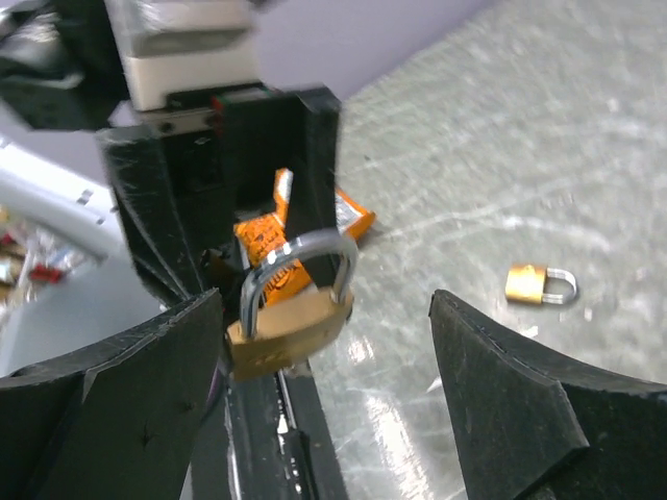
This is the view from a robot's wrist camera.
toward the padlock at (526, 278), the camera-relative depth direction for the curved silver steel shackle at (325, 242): farther
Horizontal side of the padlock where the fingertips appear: left
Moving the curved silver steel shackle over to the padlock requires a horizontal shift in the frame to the right.
